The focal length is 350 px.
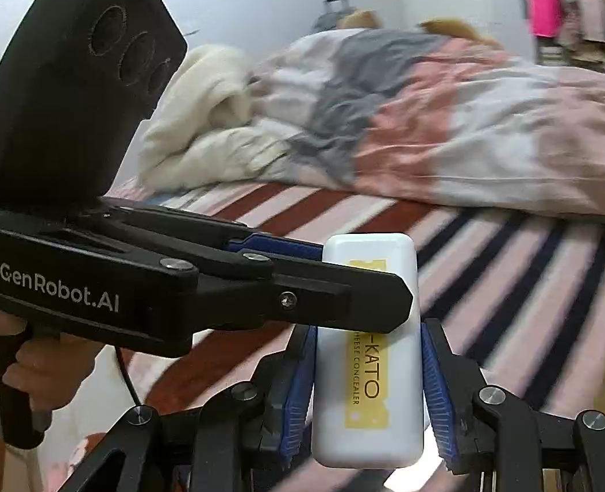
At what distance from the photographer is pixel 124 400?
375 millimetres

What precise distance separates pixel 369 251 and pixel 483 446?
0.078 metres

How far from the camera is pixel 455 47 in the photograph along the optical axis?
606mm

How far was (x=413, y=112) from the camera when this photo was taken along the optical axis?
524mm

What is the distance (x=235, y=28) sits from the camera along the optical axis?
205.5 cm

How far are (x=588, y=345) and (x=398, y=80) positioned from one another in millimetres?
577

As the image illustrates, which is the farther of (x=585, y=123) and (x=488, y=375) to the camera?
(x=585, y=123)

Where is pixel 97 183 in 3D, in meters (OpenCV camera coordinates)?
(-0.071, -0.020, 0.105)

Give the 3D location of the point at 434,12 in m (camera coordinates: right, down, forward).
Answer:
(1.118, -2.144, 2.558)

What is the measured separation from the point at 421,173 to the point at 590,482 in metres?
0.520

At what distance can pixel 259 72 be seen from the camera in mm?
809

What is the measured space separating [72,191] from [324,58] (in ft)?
2.467

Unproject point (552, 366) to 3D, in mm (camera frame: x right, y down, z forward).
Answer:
(225, 116, 253)

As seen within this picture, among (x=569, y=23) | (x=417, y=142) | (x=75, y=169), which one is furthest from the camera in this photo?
(x=569, y=23)

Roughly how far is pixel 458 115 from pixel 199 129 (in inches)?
22.41

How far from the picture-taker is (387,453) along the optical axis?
0.297 ft

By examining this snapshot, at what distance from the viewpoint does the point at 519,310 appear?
31.8 centimetres

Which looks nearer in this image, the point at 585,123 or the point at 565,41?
the point at 585,123

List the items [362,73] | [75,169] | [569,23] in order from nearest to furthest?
[75,169] → [362,73] → [569,23]

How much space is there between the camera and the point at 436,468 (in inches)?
8.81

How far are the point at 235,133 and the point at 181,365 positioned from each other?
1.673 ft

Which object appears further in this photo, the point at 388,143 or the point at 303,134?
the point at 303,134

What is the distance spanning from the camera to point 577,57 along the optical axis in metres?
1.604
